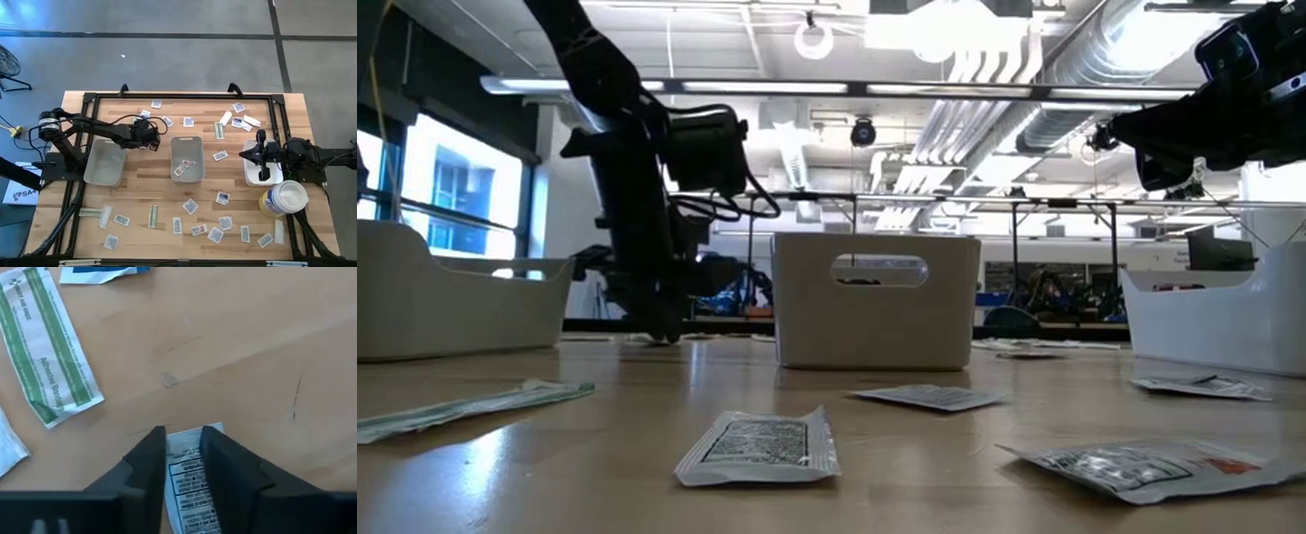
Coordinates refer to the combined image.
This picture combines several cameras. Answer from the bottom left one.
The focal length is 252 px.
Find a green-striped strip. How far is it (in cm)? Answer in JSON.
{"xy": [41, 341], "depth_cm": 12.1}
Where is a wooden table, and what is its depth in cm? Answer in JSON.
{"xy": [248, 341], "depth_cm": 11.0}
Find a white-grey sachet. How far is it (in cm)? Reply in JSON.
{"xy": [187, 480], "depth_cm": 10.7}
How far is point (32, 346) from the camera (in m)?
0.12
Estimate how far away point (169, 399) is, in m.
0.11
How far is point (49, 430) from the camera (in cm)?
11.6
